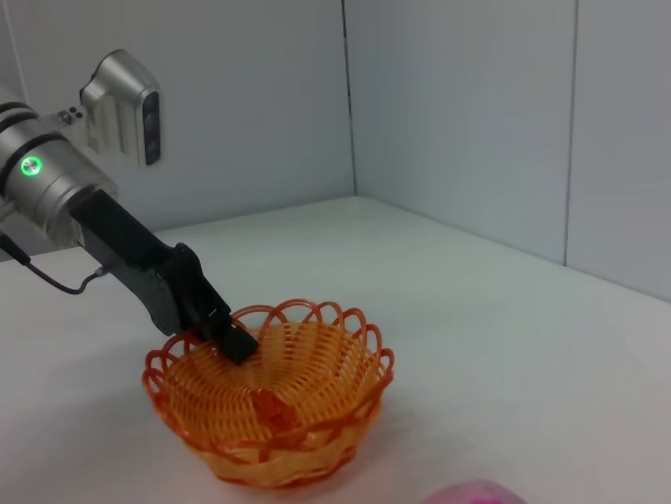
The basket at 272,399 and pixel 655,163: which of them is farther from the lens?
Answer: pixel 655,163
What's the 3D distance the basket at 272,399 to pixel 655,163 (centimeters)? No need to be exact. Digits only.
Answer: 35
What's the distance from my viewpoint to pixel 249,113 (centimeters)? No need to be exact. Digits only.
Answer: 88
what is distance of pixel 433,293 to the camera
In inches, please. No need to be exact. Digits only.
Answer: 24
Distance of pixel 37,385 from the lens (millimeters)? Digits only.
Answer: 485
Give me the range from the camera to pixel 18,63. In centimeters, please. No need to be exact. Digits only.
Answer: 76
